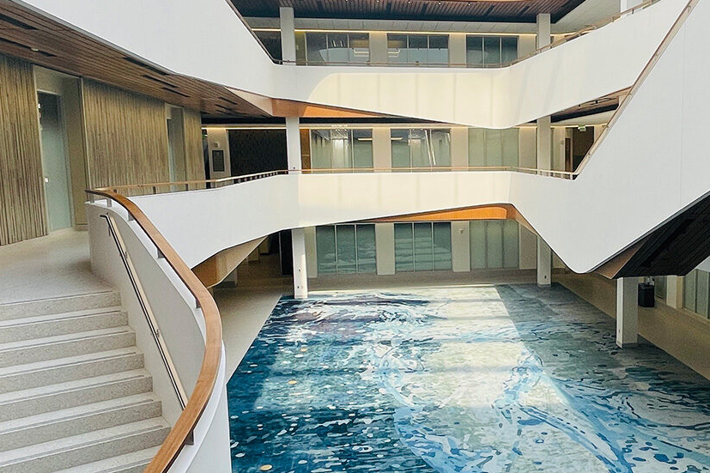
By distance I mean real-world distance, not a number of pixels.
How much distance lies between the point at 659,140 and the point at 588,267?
2.95 meters

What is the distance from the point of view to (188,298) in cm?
506

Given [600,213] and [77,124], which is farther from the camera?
[77,124]

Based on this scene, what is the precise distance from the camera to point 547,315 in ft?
53.3

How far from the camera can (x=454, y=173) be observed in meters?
17.8

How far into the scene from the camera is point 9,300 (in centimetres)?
704

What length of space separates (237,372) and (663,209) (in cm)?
920

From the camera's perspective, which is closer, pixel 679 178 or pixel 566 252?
pixel 679 178

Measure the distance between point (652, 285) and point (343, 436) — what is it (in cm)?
1128

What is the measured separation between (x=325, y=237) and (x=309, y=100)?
18.4 feet

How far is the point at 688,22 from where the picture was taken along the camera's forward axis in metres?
6.26

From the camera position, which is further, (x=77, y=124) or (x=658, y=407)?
(x=77, y=124)

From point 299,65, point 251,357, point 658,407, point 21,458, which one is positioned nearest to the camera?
point 21,458

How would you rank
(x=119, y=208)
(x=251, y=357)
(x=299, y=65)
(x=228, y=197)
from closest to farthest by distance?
1. (x=119, y=208)
2. (x=228, y=197)
3. (x=251, y=357)
4. (x=299, y=65)

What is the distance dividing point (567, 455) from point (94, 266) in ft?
21.9

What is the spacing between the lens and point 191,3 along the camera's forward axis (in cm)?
1007

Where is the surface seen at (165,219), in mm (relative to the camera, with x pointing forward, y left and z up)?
(8975, 2280, 286)

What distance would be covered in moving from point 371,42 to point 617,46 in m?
10.8

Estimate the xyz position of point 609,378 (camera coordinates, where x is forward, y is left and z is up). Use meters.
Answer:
(11.74, -4.96, -2.70)

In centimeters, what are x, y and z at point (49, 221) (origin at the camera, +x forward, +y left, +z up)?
(1301, 523, 37)

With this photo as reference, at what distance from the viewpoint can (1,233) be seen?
36.3 ft

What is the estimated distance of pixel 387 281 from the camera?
21.1 m

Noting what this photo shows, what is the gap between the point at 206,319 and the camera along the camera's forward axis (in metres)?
4.44
